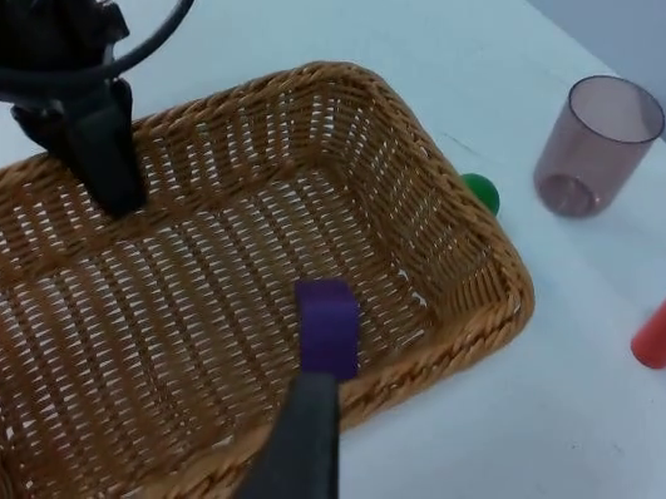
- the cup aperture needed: 2.6 in.
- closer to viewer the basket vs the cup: The basket.
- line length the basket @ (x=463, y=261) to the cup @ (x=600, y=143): 6.5 in.
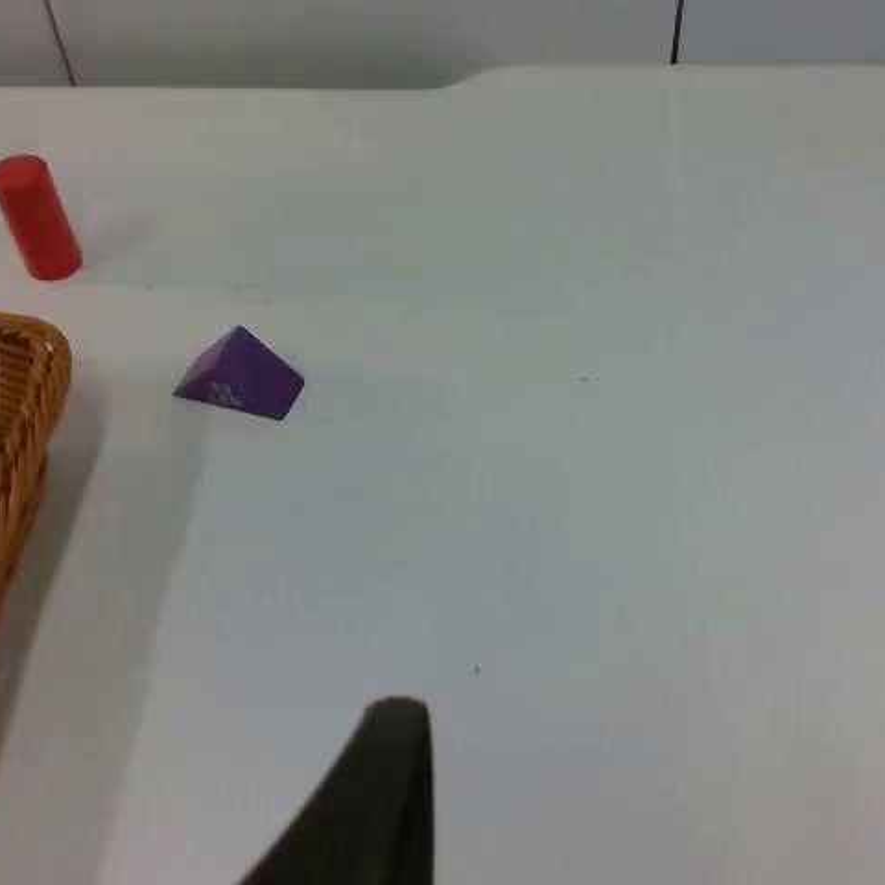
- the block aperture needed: 1.4 in.
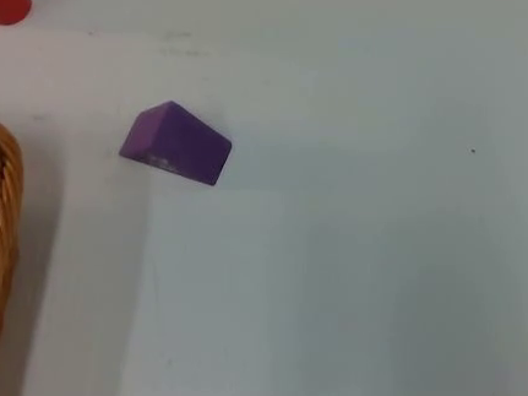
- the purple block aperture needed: 1.4 in.
